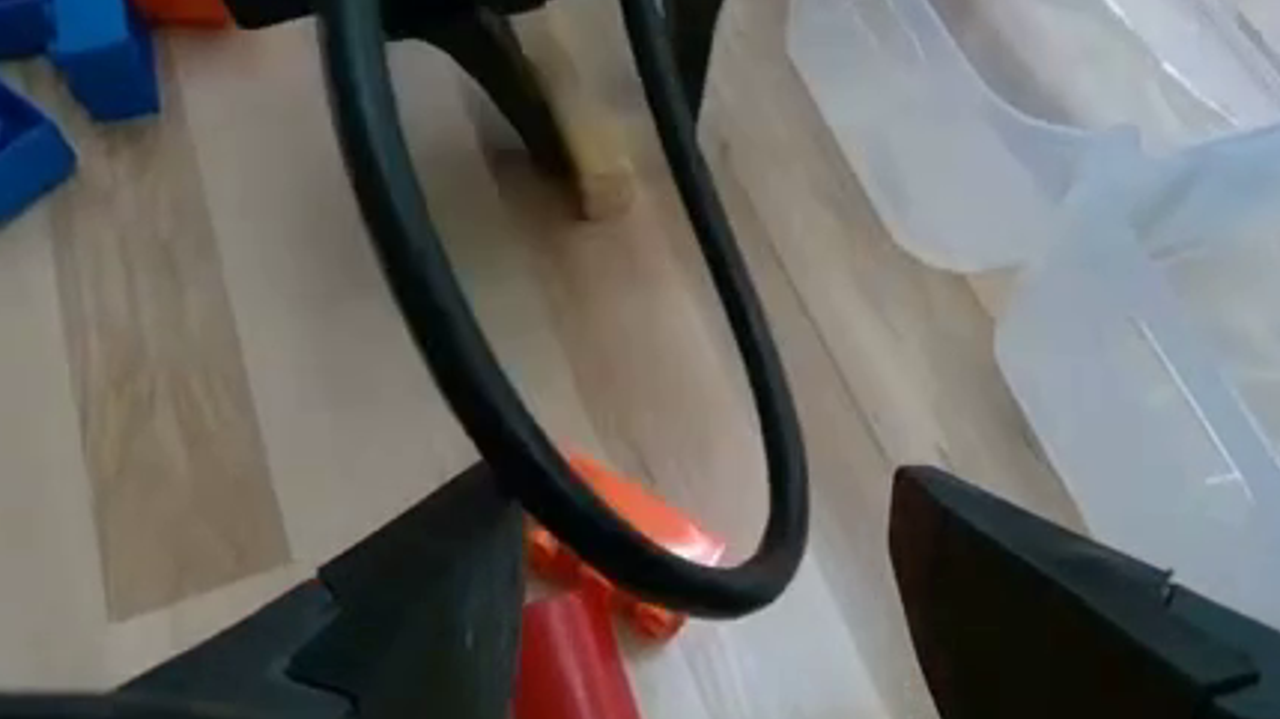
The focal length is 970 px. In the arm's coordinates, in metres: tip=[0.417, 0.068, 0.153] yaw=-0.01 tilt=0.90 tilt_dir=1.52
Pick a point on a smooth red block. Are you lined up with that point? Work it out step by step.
Smooth red block: pixel (568, 625)
Spot straight below the gripper: (647, 711)
Gap right in the image ≈ -0.019 m
Gap up in the image ≈ 0.018 m
Image right, in the arm's axes = (cos(yaw), sin(yaw)) = (cos(-0.01), sin(-0.01)) = (1.000, -0.010)
Image up, in the arm's axes = (-sin(yaw), cos(yaw)) = (0.010, 1.000)
Move = gap right × image right + gap up × image up = -0.019 × (1.000, -0.010) + 0.018 × (0.010, 1.000) = (-0.019, 0.018) m
Goal = tip + move = (0.417, 0.068) + (-0.019, 0.018) = (0.398, 0.086) m
Length of the move = √((-0.019)² + 0.018²) = 0.026 m
Lined up (within 0.02 m)? 0.026 ≥ 0.02, so no
